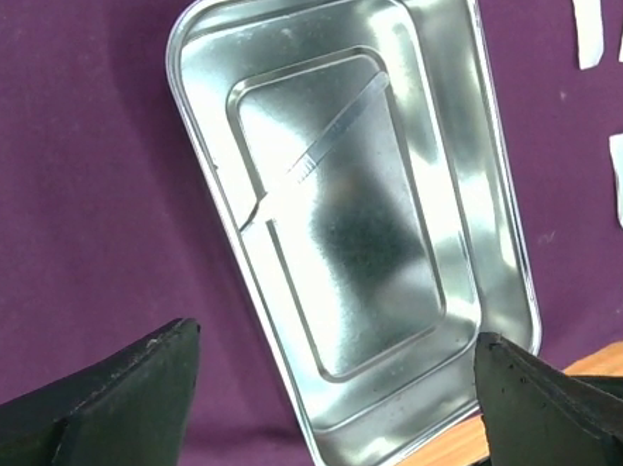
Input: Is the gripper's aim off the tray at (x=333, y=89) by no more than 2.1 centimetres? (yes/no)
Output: no
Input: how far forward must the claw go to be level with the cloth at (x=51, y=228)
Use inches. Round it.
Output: 3 inches
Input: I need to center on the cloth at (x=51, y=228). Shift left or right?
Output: left
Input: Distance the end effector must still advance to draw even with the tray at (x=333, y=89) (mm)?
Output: 177 millimetres
